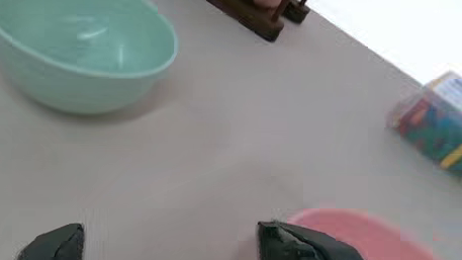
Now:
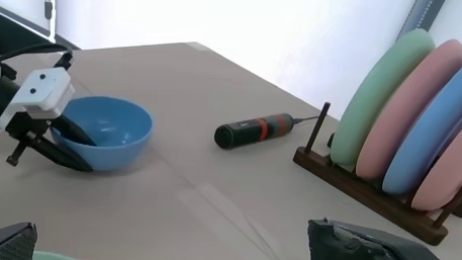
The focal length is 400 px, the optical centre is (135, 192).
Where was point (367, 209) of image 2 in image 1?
[213, 7]
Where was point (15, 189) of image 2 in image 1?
out of view
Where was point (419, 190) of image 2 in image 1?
out of view
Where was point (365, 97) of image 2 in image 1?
out of view
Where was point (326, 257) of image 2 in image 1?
on the gripper
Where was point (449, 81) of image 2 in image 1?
out of view
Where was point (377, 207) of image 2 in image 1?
[222, 4]
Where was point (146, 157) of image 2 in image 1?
out of view
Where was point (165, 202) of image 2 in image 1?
out of view
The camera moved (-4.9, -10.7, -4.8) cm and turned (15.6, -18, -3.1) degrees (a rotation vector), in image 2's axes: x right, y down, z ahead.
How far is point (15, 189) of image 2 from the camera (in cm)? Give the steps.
Same point in image 1: out of view, so can't triangulate
Depth ≈ 44.0 cm
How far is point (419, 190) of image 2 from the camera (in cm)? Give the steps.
Same point in image 1: out of view, so can't triangulate
Depth ≈ 46.2 cm
